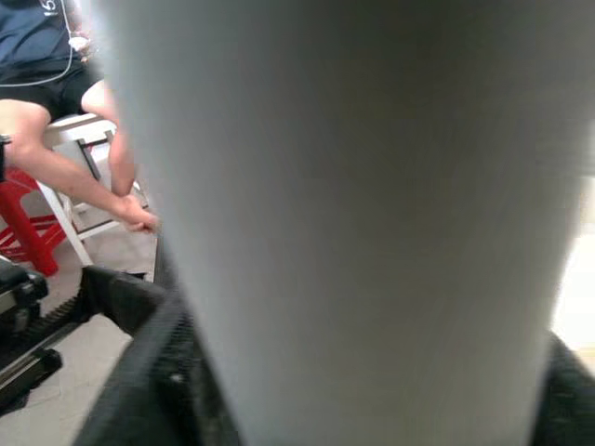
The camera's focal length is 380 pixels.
Question: What is the depth value of the spot at pixel (25, 300)? [millimeters] Number only.
Answer: 148

Question: Can you estimate how far the spot at pixel (391, 148) is from the spot at pixel (310, 114)? [millimeters] Number only.
Answer: 10

Question: Range to the spot at pixel (447, 213)? [millimeters] Number only.
Answer: 47

Question: What depth does the camera see the spot at pixel (391, 148) at? [millimeters] Number only.
Answer: 44

Question: Using depth, how far is the spot at pixel (247, 45) from the spot at pixel (359, 278)? [millimeters] Number only.
Answer: 32

